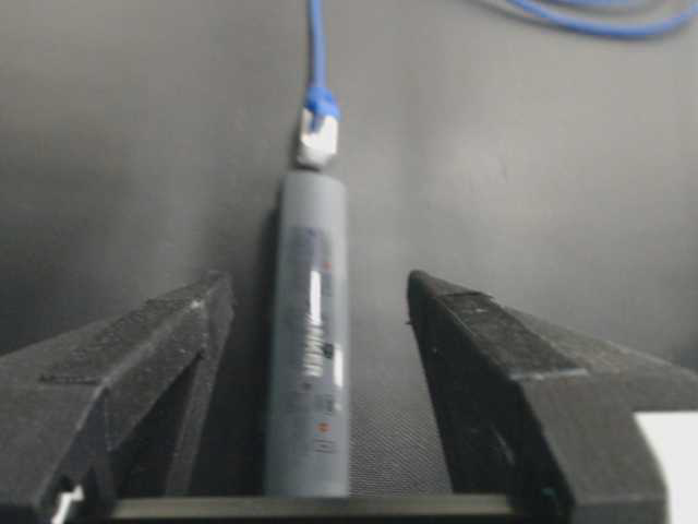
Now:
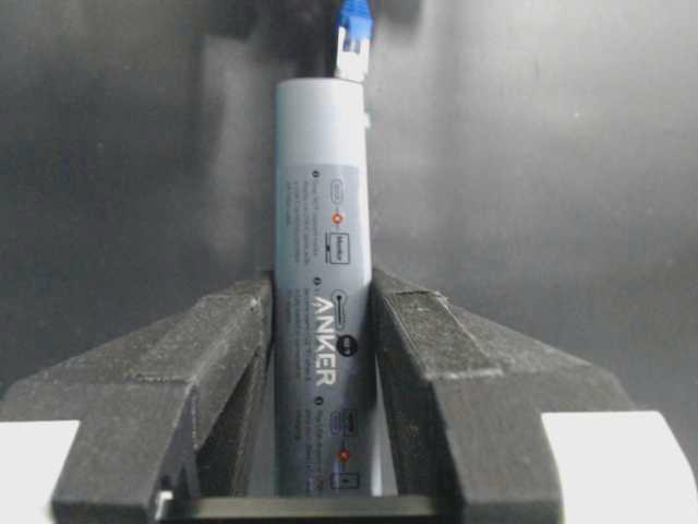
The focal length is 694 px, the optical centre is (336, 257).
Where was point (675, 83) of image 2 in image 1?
[628, 136]
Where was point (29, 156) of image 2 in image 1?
out of view
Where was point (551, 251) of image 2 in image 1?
[526, 285]
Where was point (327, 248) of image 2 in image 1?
moved
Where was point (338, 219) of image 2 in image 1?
moved
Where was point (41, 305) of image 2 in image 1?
out of view
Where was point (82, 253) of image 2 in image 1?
out of view
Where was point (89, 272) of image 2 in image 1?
out of view
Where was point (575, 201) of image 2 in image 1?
[546, 237]
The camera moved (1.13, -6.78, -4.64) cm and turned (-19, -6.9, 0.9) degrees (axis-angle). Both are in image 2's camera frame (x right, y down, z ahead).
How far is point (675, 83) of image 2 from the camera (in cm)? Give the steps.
In image 1: (628, 136)
Lens distortion: small
Without the rotation = (628, 136) rotated by (19, 6.9, -0.9) degrees = (776, -151)
Parallax in y = -151 − 83 = -234 px
Pixels from centre = -151 − 257 = -408 px
Depth = (focal length × move down − pixels from centre × move ahead) / parallax = (694 × (-6.78) − (-408) × (-4.64)) / (-234) = (-4705.32 − 1893.12) / (-234) = -6598.44 / (-234) = 28.2 cm
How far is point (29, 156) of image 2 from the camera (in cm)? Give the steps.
In image 1: out of view, so can't triangulate
Estimated depth ≈ 26.6 cm
